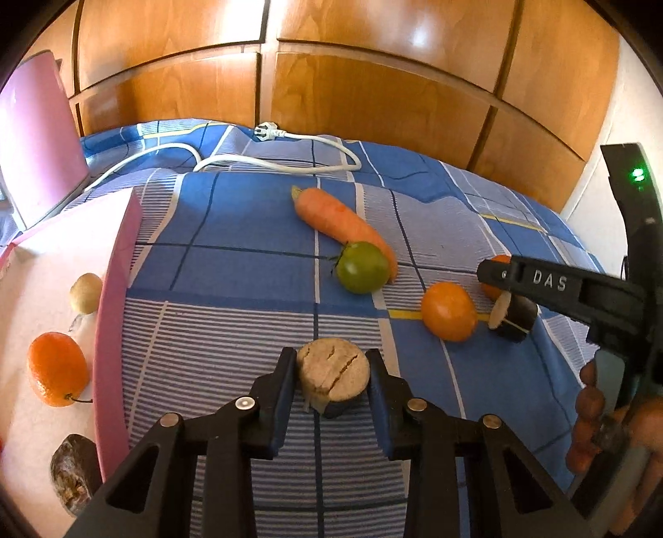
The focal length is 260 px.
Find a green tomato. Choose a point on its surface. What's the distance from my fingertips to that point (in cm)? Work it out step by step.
Where the fingertips would meet: pixel (328, 354), depth: about 13.1 cm
Green tomato: pixel (362, 267), depth: about 15.0 cm
Ahead = object depth - fingertip depth = 15.0 - 13.1 = 1.9 cm
Right of the fingertips: about 2.0 cm
Down from the fingertips: about -4.7 cm
Total distance = sqrt(ahead^2 + right^2 + down^2) = sqrt(1.9^2 + 2.0^2 + (-4.7)^2) = 5.4 cm
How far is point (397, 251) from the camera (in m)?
0.20
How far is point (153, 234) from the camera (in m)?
0.17
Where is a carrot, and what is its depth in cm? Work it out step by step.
Position in the image: (325, 213)
Opposite edges: (338, 241), (356, 214)
Apparent size = sqrt((356 - 338)^2 + (241 - 214)^2) = 32 px
True size: about 2.4 cm
Depth = focal length * true size / apparent size = 260 * 2.4 / 32 = 19.5 cm
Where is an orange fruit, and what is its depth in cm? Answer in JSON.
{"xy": [450, 316], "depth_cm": 13.5}
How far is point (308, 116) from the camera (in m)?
0.33
